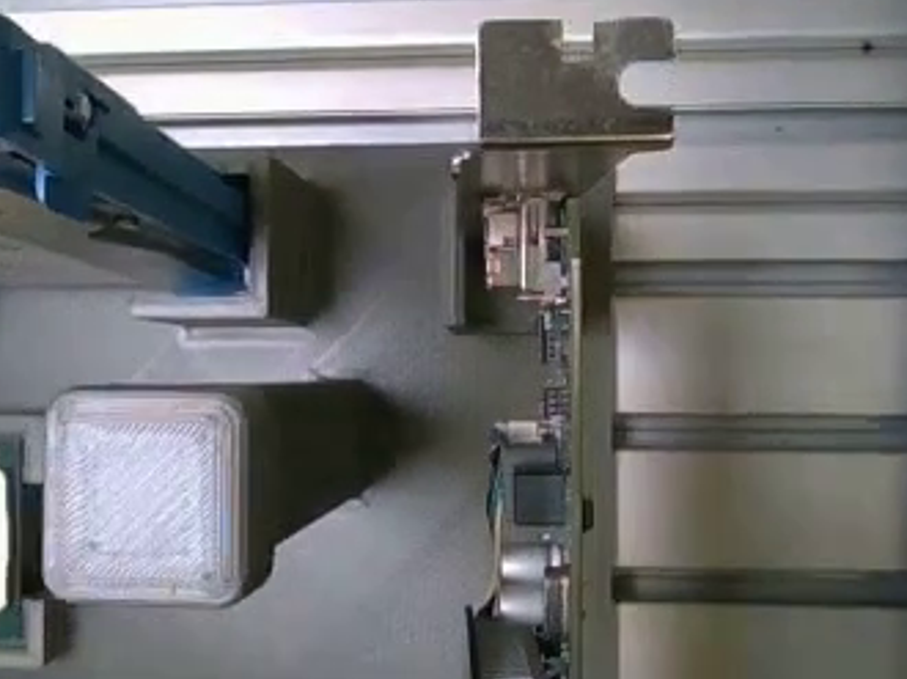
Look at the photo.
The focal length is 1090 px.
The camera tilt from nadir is 6°.
